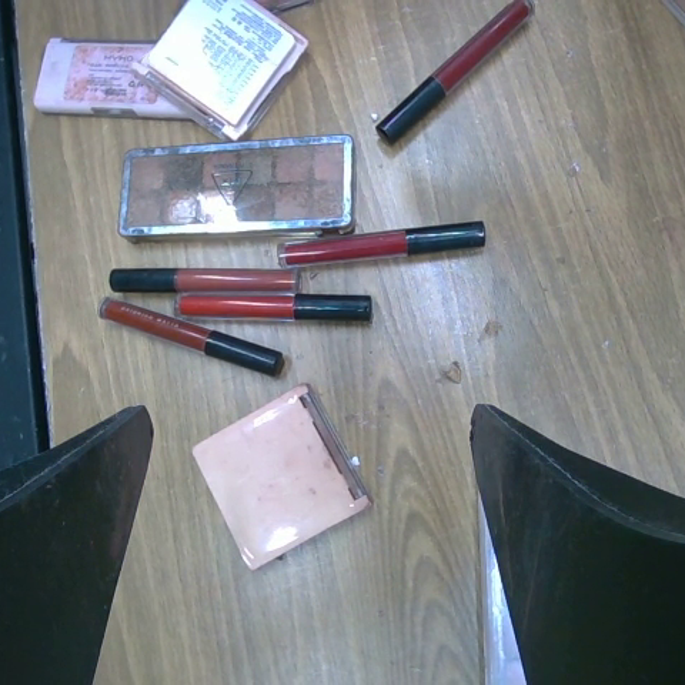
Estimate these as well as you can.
<question>Which direction and how far sideways to align the fingertips with the pink palette at pixel (x=99, y=76)? No need to be exact.</question>
<answer>Left by 13 cm</answer>
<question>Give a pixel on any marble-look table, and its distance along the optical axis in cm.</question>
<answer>Not in the image</answer>
<question>Find a labelled compact. Give the pixel, then the depth in cm.</question>
<answer>(x=226, y=60), 30 cm</answer>
<question>Locate a peach compact with one point.</question>
<answer>(x=284, y=478)</answer>
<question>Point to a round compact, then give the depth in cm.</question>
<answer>No round compact visible</answer>
